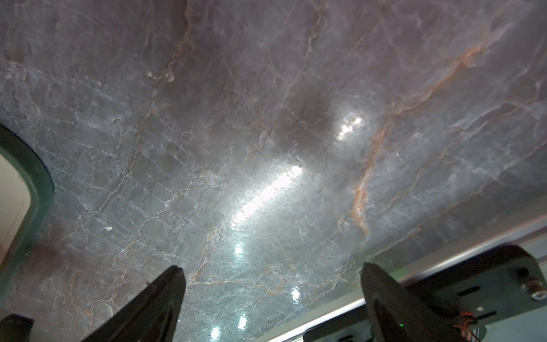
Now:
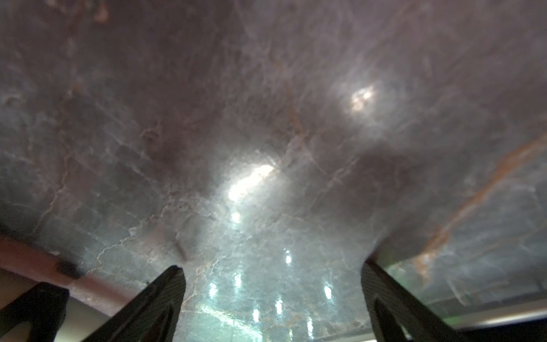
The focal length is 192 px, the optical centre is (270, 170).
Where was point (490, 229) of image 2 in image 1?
[387, 184]
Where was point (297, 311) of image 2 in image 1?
[283, 273]
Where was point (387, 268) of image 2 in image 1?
[336, 223]
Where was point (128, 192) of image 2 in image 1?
[168, 173]
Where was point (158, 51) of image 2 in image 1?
[195, 93]
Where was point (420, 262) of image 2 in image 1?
[356, 215]
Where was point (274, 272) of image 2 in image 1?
[261, 233]
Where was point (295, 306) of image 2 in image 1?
[280, 268]
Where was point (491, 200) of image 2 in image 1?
[379, 163]
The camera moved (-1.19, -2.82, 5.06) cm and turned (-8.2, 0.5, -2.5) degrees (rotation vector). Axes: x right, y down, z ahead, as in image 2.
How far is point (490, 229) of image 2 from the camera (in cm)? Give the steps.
In image 1: (387, 184)
Lens distortion: small
Corrected for the turn = (387, 184) rotated by (8.2, -0.5, 2.5) degrees = (384, 162)
Parallax in x = 384 − 490 = -106 px
Pixels from centre = 384 − 270 = 114 px
Depth = (focal length × move right − pixels from centre × move ahead) ÷ parallax = (192 × (-1.19) − 114 × 5.06) ÷ (-106) = (-228.48 − 576.84) ÷ (-106) = -805.32 ÷ (-106) = 7.6 cm
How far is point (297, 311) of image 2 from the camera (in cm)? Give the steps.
In image 1: (283, 273)
Lens distortion: small, but non-square pixels can throw off triangulation
Depth ≈ 13.0 cm
